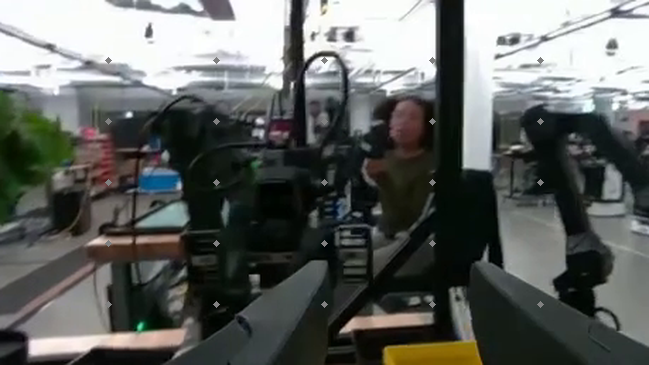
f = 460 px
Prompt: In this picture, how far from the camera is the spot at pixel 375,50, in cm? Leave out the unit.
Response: 466

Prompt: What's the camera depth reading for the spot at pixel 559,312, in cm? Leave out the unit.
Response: 7

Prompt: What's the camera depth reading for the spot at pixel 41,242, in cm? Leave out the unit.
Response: 496

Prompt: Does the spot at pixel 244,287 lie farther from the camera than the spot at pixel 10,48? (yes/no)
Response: no

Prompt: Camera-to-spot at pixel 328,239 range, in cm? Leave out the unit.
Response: 45

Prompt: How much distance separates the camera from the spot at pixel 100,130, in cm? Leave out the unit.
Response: 498

